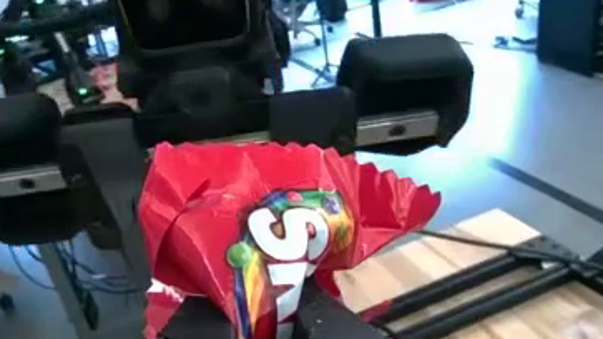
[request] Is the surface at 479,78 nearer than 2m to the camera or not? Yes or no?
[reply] No
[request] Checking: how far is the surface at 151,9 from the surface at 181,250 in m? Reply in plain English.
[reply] 0.116m or so.
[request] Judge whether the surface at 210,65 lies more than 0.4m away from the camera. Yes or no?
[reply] No
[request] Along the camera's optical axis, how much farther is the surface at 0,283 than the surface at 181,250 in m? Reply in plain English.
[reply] Around 2.130m deeper.
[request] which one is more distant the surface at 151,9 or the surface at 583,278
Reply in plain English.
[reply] Farther: the surface at 583,278
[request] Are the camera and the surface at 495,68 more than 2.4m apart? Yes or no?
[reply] Yes
